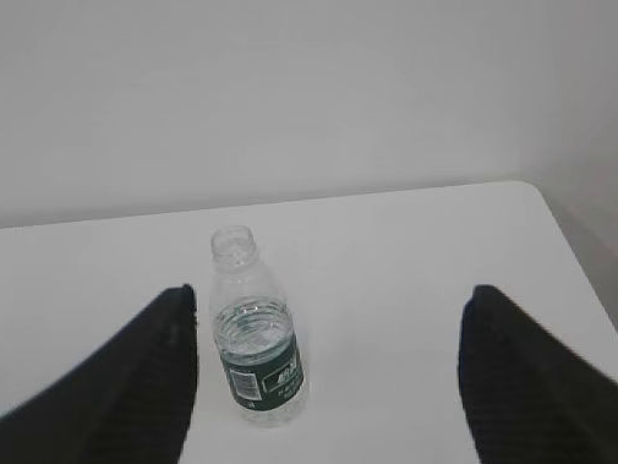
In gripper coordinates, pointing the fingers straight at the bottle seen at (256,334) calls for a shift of 1.7 in to the left and 8.0 in down.
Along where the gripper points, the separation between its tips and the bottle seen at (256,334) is 9.8 in.
